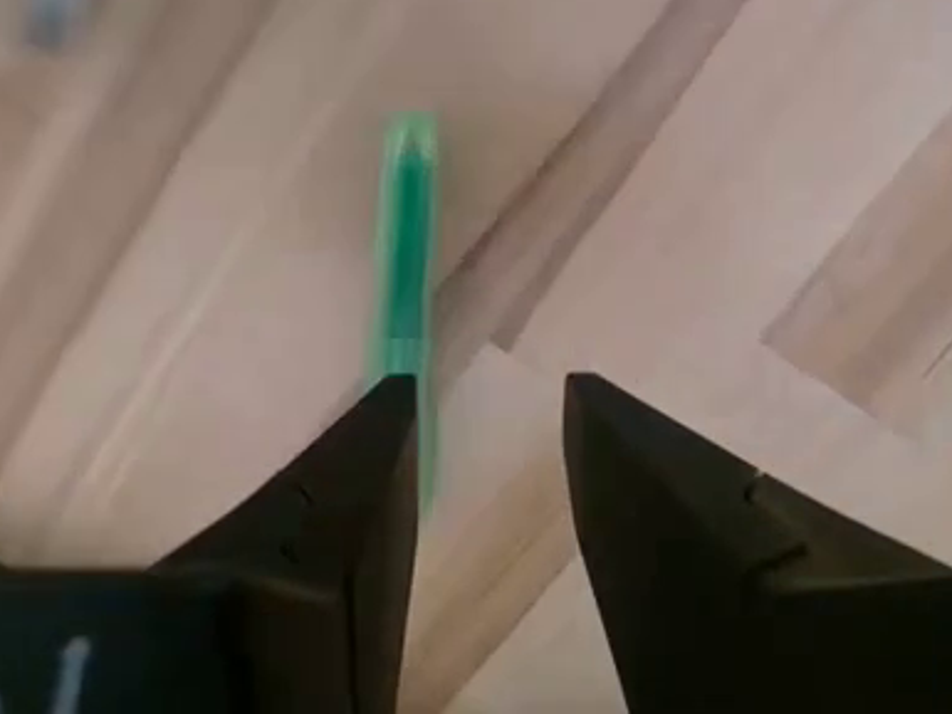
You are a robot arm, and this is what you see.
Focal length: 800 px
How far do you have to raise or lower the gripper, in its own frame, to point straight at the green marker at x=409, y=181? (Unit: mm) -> 21 mm up
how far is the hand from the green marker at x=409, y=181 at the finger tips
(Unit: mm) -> approx. 56 mm
